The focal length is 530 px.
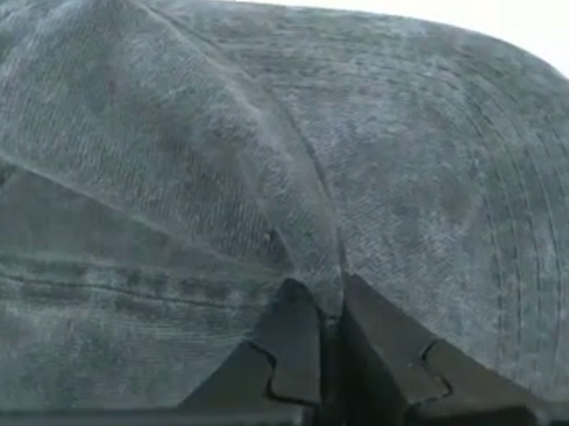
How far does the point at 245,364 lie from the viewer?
0.067 m

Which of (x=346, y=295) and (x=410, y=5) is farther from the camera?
(x=410, y=5)

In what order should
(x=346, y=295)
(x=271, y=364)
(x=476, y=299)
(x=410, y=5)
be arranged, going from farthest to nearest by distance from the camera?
(x=410, y=5), (x=476, y=299), (x=346, y=295), (x=271, y=364)

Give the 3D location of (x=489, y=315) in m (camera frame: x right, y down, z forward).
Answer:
(0.044, 0.022, 0.115)

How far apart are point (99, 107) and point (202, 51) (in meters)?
0.023

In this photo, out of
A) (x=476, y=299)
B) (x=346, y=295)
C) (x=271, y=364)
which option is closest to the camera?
(x=271, y=364)

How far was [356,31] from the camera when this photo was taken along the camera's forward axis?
0.390 ft

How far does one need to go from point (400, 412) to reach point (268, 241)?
44mm

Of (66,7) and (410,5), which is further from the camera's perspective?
(410,5)

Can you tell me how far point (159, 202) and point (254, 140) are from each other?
22 millimetres

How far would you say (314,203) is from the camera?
0.096 meters

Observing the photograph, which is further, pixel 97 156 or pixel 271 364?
pixel 97 156

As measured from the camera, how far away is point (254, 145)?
0.313 ft

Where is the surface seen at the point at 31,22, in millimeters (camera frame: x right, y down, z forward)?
(-48, -36, 97)

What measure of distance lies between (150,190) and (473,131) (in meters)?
0.071

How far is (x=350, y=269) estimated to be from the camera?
110 millimetres

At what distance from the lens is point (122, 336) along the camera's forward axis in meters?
0.110

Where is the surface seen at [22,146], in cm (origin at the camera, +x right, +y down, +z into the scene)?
(-4.9, -1.2, 9.7)

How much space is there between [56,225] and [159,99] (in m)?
0.037

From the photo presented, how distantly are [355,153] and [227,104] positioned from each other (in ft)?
0.103

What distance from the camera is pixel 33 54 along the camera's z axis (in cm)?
9.5

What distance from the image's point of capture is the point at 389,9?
0.502 ft

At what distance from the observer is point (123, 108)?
98 mm
